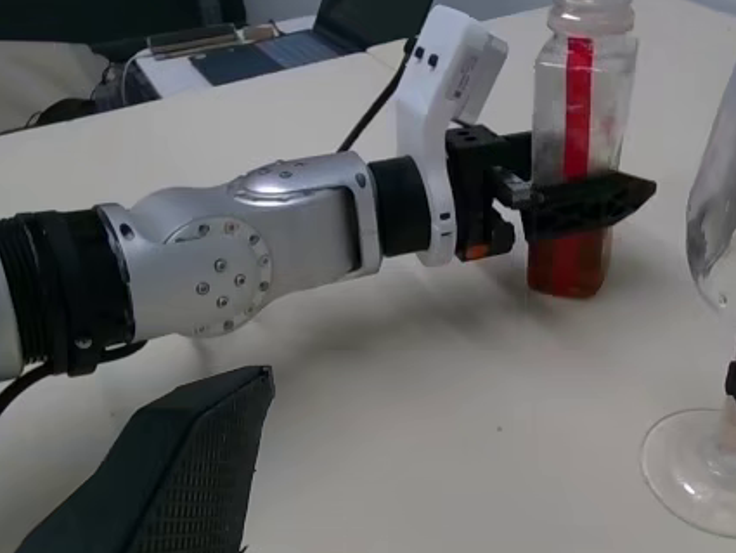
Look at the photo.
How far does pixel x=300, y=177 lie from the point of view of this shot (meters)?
Roughly 0.309 m.
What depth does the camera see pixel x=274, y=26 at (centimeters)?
The depth is 111.3 cm.
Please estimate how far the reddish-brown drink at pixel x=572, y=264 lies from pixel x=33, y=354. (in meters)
It comes to 0.261 m.
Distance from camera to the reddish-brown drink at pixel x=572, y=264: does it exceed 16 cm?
yes
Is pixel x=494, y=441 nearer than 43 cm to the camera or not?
yes
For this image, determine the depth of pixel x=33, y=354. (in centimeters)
Approximately 26.8 cm.
